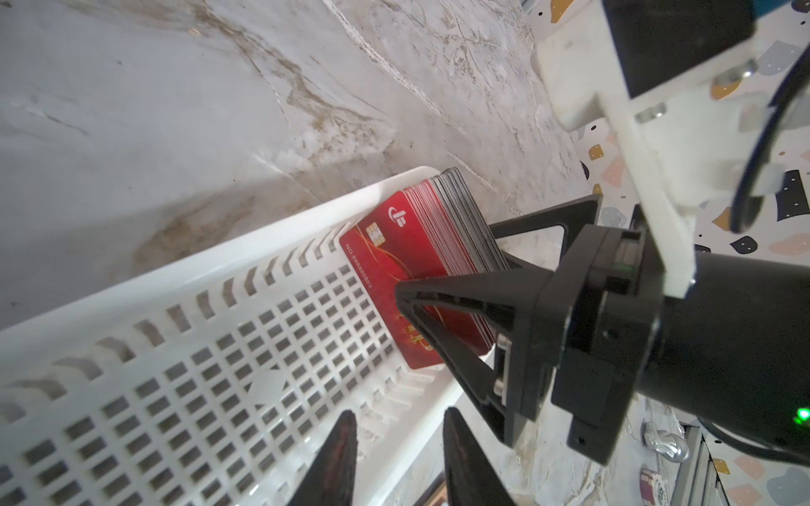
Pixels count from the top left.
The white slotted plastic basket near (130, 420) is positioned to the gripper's left.
